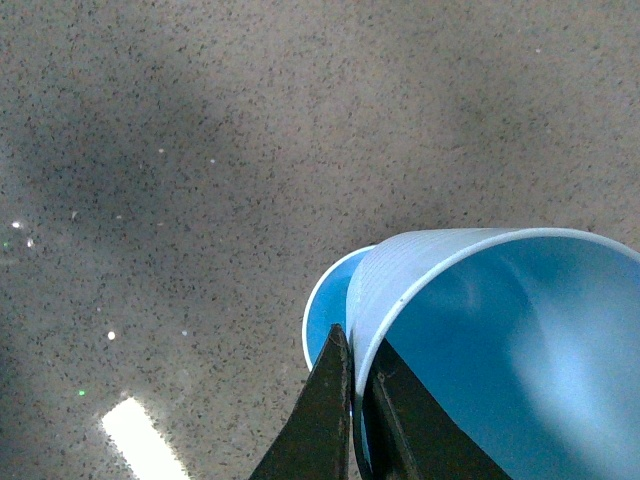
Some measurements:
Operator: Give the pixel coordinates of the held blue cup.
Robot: (479, 330)
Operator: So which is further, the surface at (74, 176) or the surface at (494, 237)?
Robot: the surface at (74, 176)
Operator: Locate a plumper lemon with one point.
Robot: can't see any plumper lemon
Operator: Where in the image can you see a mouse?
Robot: not in view
